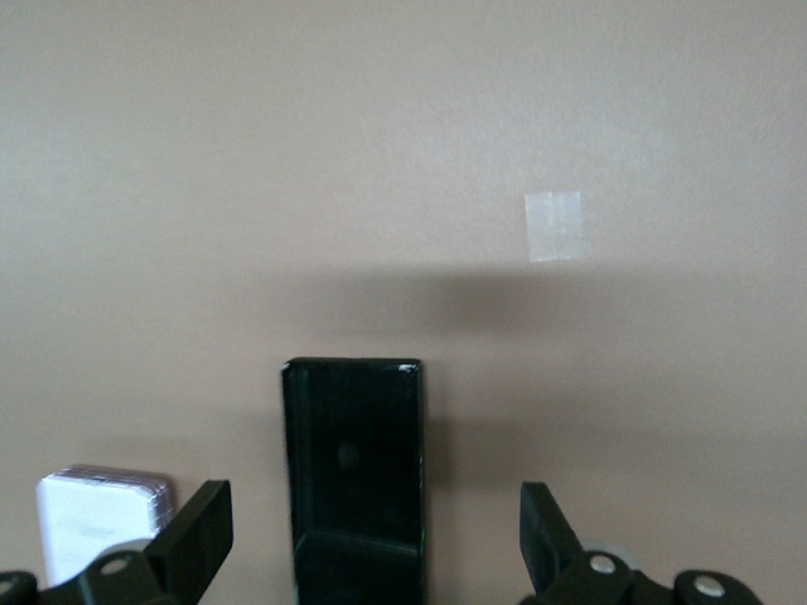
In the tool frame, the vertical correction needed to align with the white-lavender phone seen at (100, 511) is 6.4 cm down.
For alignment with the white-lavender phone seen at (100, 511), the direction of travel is left.
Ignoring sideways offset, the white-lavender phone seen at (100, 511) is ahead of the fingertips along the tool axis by 10.7 cm.
